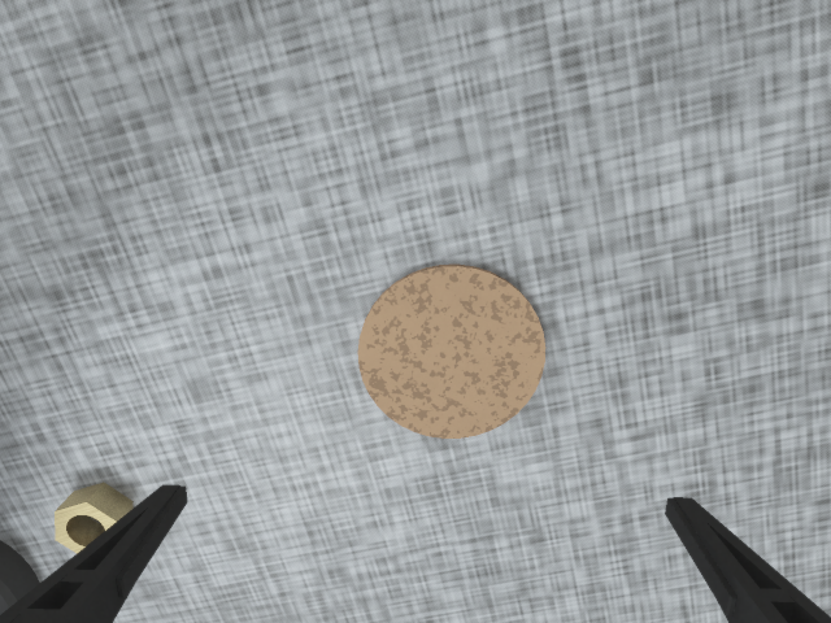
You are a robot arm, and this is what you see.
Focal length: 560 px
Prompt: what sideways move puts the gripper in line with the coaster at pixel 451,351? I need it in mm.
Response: Right 11 millimetres

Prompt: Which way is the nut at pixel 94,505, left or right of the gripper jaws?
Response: Left

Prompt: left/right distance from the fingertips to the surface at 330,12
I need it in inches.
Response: Left 1.6 inches

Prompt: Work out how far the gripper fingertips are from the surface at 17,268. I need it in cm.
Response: 24.3 centimetres

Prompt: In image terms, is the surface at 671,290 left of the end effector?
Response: No

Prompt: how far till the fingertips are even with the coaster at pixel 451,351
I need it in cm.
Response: 14.5 centimetres

